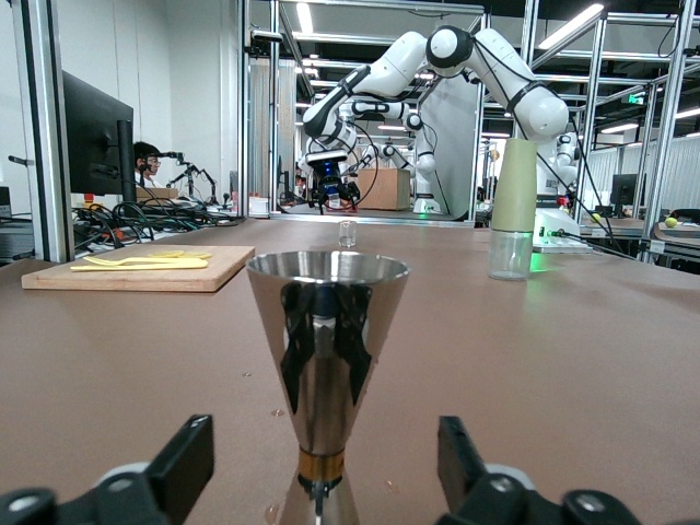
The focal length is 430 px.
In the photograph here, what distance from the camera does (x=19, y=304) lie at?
465mm

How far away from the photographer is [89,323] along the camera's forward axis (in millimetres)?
412

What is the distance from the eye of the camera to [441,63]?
1.117 meters

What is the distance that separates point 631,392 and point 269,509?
0.272 m

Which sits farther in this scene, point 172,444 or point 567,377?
point 567,377

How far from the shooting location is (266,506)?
0.182 meters

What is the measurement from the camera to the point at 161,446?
0.728ft

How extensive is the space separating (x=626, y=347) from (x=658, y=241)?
1.698 metres

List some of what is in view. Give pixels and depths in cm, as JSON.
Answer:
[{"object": "metal measuring cup", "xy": [326, 373], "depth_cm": 11.4}]

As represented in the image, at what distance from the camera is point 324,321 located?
0.107 metres

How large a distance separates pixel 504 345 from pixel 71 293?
0.510 m

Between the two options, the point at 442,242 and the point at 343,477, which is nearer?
the point at 343,477

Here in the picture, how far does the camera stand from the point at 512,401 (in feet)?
0.943

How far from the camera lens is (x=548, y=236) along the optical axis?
1.108 metres

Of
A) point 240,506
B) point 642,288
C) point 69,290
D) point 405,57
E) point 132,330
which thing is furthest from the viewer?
point 405,57

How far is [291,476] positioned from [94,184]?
4.414 feet

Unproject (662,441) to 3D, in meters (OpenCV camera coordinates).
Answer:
(0.180, 0.102, 0.245)

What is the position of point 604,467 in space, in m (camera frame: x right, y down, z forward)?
(0.131, 0.104, 0.219)
